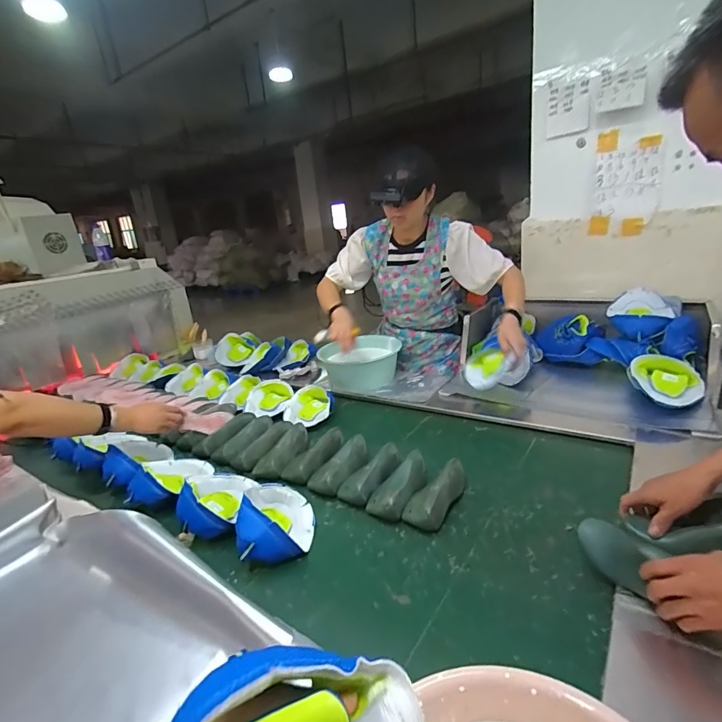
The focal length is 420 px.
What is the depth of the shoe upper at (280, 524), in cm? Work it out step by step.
Edge pixels: (234, 526), (315, 526)
True size ≈ 16.3 cm
Size in the image = 315 - 234 = 81 px
Distance from the camera = focal length × true size / size in the image = 420 × 16.3 / 81 = 84.5 cm
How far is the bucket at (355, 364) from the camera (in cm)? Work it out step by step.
Edge pixels: (316, 357), (397, 357)
True size ≈ 30.6 cm
Size in the image = 397 - 316 = 81 px
Distance from the camera = focal length × true size / size in the image = 420 × 30.6 / 81 = 158.7 cm
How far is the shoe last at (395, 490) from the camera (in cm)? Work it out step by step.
Edge pixels: (420, 452), (374, 517)
True size ≈ 17.4 cm
Size in the image = √((420 - 374)² + (517 - 452)²) = 80 px
Distance from the camera = focal length × true size / size in the image = 420 × 17.4 / 80 = 91.3 cm
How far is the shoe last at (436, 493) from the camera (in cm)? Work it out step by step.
Edge pixels: (459, 461), (415, 528)
True size ≈ 17.1 cm
Size in the image = √((459 - 415)² + (528 - 461)²) = 80 px
Distance from the camera = focal length × true size / size in the image = 420 × 17.1 / 80 = 89.8 cm
